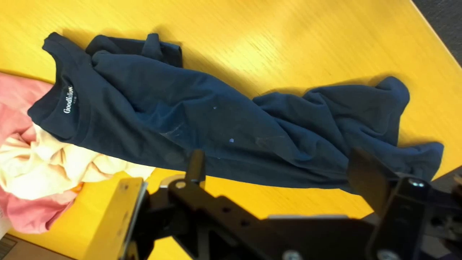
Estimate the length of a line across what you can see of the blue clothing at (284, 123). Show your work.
True size: about 54.2 cm
Edge pixels: (55, 82), (442, 152)
Size in the image = sqrt((442 - 55)^2 + (152 - 82)^2) = 393 px
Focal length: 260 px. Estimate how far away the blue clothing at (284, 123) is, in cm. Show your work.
Distance = focal length * true size / size in the image = 260 * 54.2 / 393 = 35.9 cm
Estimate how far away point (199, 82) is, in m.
0.336
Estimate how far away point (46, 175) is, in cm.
40.2
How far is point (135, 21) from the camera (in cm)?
34.3
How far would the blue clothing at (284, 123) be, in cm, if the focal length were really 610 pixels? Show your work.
Distance = focal length * true size / size in the image = 610 * 54.2 / 393 = 84.1 cm
